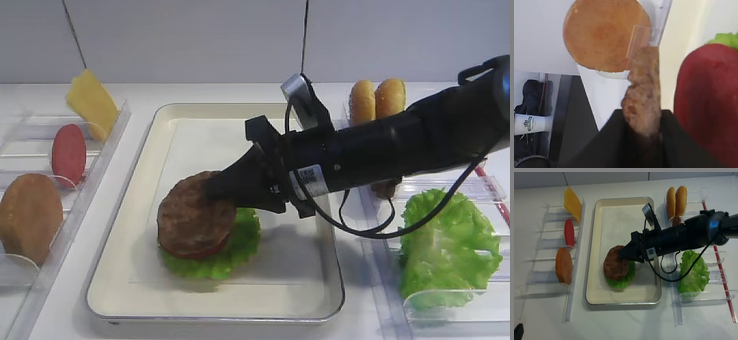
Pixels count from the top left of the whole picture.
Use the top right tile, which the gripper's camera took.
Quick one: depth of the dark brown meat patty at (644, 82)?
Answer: 0.112m
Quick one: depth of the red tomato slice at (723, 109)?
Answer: 0.151m
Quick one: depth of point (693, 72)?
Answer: 0.177m
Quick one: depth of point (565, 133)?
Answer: 0.977m
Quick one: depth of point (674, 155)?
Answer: 0.080m
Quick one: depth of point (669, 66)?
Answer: 0.247m
